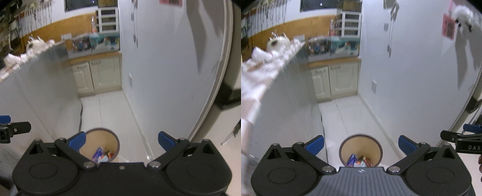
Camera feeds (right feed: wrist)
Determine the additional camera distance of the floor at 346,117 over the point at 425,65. The floor at 346,117 sits 70.2cm further back.
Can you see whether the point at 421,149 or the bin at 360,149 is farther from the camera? The bin at 360,149, it's more distant.
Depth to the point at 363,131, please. Somewhere near 104.3cm.
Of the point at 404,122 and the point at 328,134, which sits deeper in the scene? The point at 328,134 lies farther out.
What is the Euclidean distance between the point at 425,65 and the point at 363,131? approx 77.6cm
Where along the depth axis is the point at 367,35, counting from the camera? 90.2cm or so.
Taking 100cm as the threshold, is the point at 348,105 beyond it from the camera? Yes.
